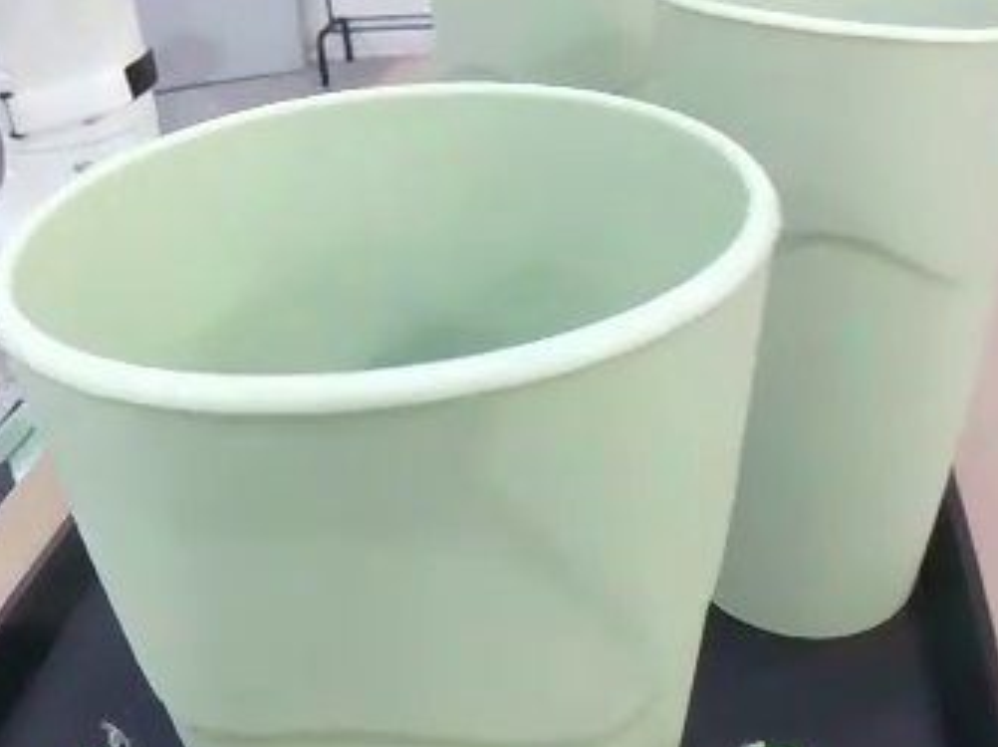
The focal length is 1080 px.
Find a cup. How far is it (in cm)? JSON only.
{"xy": [395, 628], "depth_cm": 9.8}
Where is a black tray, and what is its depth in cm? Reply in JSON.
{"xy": [894, 712], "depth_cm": 24.5}
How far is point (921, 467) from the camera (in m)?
0.237
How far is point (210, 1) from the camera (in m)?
3.864
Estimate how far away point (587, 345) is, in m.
0.085
